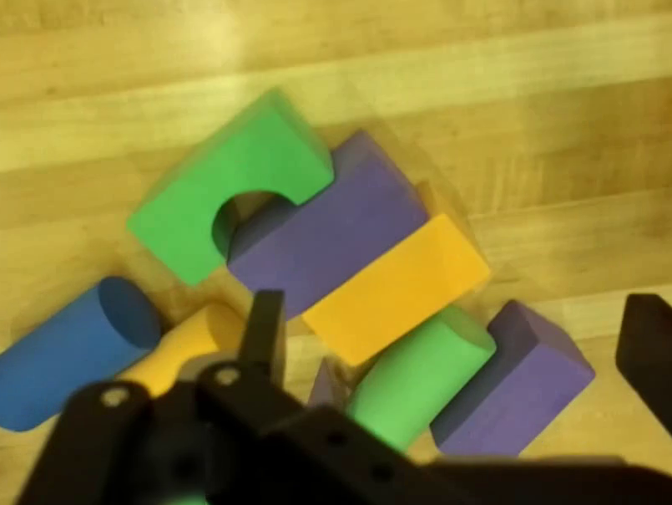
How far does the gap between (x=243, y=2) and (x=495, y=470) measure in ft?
0.671

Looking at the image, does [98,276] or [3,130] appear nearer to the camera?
[3,130]

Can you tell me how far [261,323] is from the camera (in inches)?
5.33

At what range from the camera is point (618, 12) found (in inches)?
9.73

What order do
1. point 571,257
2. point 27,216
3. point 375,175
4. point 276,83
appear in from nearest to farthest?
point 375,175
point 276,83
point 27,216
point 571,257

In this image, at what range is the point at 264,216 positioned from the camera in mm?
258

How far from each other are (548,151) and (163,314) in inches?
7.72

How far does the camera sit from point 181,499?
0.118m

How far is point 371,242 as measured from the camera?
0.238m

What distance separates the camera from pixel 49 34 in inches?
9.46

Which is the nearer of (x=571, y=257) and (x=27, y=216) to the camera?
(x=27, y=216)

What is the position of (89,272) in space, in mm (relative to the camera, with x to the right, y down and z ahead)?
(-115, 9, 288)

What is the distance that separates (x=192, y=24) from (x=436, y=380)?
0.581ft

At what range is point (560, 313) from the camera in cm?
31.2

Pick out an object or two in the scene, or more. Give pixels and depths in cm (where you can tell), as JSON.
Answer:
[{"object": "green cylinder", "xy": [422, 374], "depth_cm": 26.3}, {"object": "yellow-orange cylinder", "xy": [189, 346]}, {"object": "yellow-orange rectangular block", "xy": [396, 291], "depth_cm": 24.6}, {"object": "purple block", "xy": [333, 231], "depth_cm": 23.6}]

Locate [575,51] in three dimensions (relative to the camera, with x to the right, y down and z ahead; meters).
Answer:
(0.100, -0.084, 0.253)

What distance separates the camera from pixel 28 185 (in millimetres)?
268

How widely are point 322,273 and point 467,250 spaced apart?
5.8 centimetres
